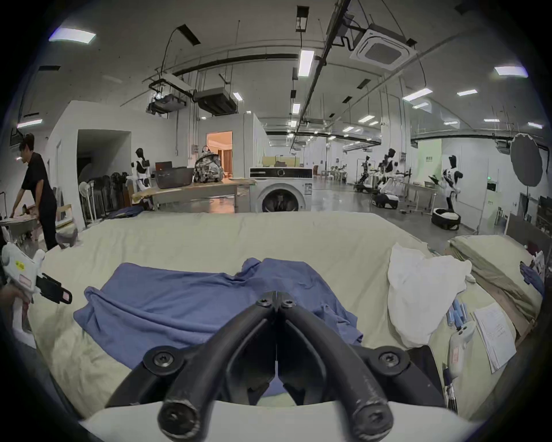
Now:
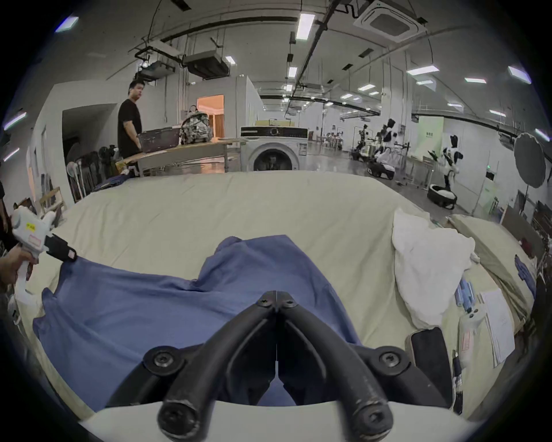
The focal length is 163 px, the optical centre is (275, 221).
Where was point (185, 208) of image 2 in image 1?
[203, 248]
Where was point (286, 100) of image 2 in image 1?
[291, 136]
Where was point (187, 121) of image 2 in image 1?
[200, 160]
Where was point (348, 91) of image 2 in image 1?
[349, 124]
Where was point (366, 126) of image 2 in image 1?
[368, 157]
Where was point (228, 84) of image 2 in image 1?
[236, 121]
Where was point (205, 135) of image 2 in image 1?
[216, 176]
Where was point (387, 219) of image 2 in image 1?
[384, 255]
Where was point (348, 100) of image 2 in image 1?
[349, 132]
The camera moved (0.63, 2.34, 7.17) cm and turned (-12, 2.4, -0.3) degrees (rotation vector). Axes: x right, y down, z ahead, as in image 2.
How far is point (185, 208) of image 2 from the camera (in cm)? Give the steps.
Match in image 1: (203, 248)
Lens distortion: too large to triangulate
Depth: about 48.0 cm
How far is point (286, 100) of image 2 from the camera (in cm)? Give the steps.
Match in image 1: (291, 136)
Lens distortion: too large to triangulate
Depth: about 615.2 cm
